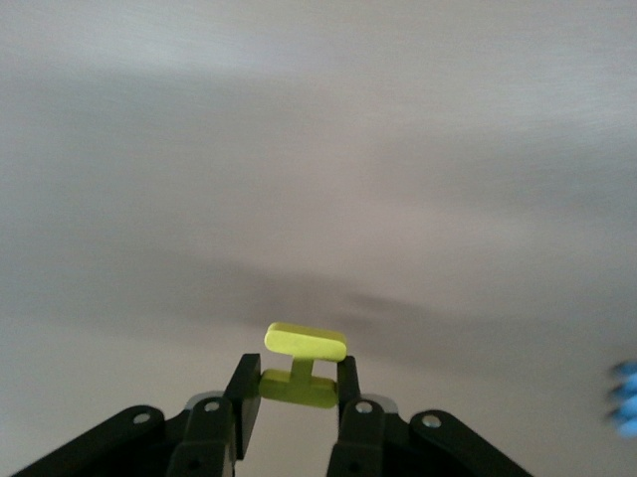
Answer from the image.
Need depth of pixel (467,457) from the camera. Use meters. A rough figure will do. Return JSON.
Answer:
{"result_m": 0.09}
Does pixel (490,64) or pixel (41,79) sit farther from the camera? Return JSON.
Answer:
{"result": "pixel (41,79)"}
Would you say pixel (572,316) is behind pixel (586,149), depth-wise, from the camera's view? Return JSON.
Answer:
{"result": true}
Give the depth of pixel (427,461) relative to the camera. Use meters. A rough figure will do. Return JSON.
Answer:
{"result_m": 0.10}
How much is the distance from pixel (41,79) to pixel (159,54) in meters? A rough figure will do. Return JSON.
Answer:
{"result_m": 0.06}
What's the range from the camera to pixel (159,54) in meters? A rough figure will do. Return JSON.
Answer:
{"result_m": 0.18}
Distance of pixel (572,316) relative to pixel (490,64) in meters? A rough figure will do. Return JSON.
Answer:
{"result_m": 0.13}
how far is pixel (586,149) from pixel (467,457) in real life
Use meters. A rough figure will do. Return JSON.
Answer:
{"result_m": 0.14}
